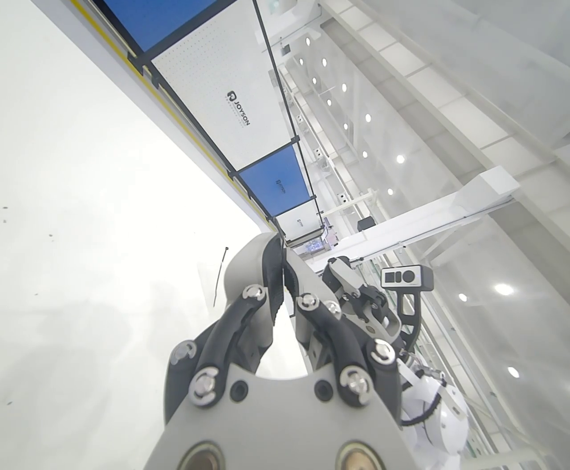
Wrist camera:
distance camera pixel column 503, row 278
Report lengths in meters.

Pixel column 503, row 278 appears at a camera distance of 2.564 m.

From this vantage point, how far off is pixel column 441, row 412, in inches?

The z-distance from the camera to pixel column 441, row 412 is 8.6 in.

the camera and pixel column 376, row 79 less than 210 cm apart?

no

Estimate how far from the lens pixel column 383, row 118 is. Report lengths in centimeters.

The camera is separated from pixel column 383, row 118 by 379.6 cm.

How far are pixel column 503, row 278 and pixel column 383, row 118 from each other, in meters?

A string stretched from pixel column 503, row 278 to pixel column 383, row 118 would measure 3.258 m.

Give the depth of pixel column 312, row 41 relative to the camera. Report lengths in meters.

The camera sees pixel column 312, row 41 at a depth of 4.753 m.

